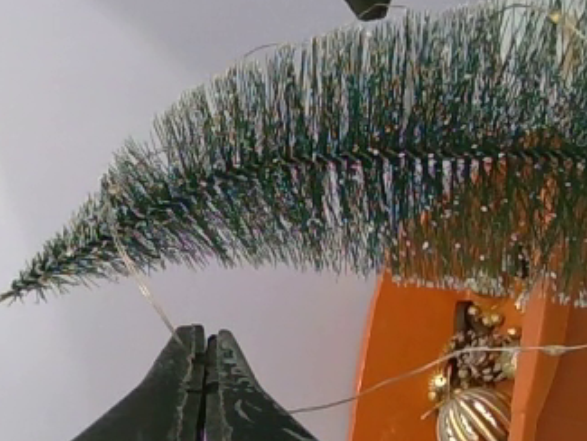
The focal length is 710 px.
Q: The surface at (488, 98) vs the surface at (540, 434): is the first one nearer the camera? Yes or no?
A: Yes.
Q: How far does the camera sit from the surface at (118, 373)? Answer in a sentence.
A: The camera is separated from the surface at (118, 373) by 77.6 cm.
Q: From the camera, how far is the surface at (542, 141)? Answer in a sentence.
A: Seen from the camera, the surface at (542, 141) lies at a depth of 24.3 cm.
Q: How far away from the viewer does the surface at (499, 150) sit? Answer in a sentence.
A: The camera's distance to the surface at (499, 150) comes out to 24.6 cm.
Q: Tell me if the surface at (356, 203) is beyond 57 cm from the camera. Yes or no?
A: No.
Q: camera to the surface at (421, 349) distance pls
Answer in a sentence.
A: The range from the camera to the surface at (421, 349) is 80.8 cm.
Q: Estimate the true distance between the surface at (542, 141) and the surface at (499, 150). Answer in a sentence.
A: A straight line from the surface at (542, 141) to the surface at (499, 150) would be 1.4 cm long.
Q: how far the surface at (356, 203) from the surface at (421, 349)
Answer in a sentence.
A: A straight line from the surface at (356, 203) to the surface at (421, 349) would be 58.2 cm long.
